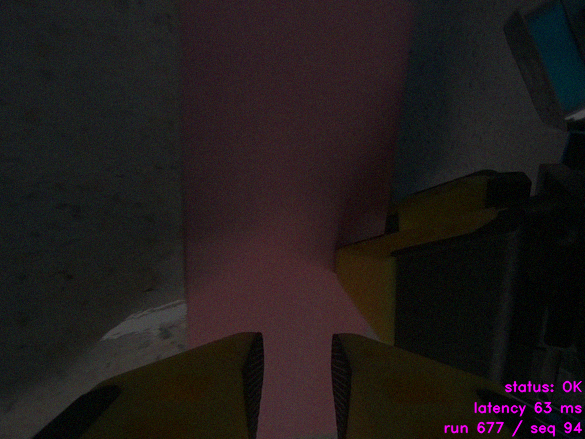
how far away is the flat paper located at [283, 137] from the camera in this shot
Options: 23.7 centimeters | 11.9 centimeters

11.9 centimeters

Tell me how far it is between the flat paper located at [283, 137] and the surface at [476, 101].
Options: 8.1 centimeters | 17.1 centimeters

17.1 centimeters

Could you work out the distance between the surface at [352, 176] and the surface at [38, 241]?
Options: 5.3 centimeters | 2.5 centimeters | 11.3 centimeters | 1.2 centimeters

11.3 centimeters

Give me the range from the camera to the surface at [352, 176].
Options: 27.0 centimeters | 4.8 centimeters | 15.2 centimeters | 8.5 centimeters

15.2 centimeters

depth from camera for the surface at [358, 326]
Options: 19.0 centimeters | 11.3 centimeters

19.0 centimeters

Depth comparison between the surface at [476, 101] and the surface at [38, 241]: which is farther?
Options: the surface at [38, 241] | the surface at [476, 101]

the surface at [476, 101]

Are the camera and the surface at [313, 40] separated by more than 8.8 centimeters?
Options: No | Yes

Yes

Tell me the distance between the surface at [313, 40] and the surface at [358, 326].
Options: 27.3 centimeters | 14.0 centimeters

14.0 centimeters

